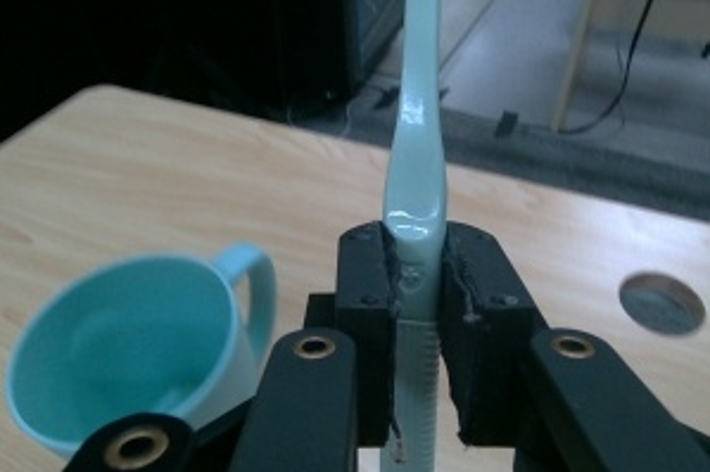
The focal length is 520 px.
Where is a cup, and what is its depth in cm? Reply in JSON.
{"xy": [124, 366], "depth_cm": 24.8}
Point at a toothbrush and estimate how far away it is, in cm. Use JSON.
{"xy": [414, 193], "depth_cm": 9.6}
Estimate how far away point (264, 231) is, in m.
0.377
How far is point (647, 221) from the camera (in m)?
0.367
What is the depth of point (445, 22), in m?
2.100
